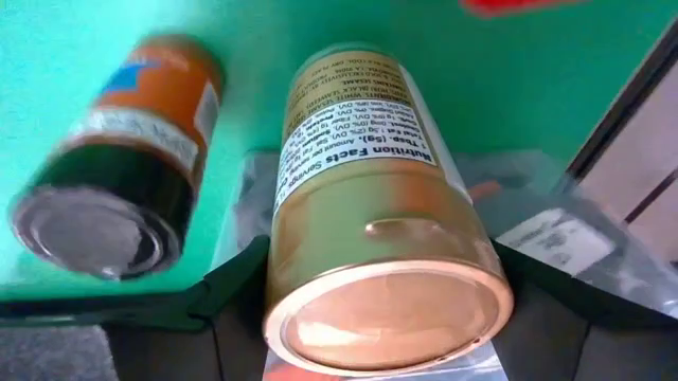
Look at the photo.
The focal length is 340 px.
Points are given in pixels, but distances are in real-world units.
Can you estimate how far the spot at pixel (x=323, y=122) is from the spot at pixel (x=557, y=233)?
Roughly 14.1 centimetres.
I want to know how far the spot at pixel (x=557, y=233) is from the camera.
Roughly 17.2 centimetres.
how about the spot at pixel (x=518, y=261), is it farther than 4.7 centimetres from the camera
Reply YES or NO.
YES.
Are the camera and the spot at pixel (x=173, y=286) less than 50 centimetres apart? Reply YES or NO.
YES.
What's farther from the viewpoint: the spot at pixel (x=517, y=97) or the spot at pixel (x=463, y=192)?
The spot at pixel (x=517, y=97).
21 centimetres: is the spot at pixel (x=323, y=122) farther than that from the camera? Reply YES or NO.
NO.
